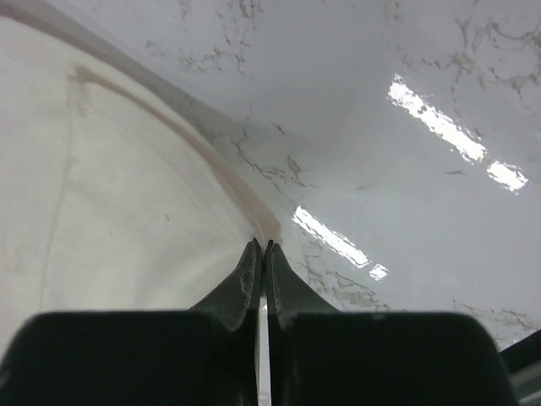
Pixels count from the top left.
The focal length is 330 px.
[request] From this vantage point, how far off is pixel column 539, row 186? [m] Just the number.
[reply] 0.160
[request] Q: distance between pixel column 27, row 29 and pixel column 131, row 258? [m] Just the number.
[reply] 0.153
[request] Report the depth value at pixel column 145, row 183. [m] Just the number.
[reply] 0.208
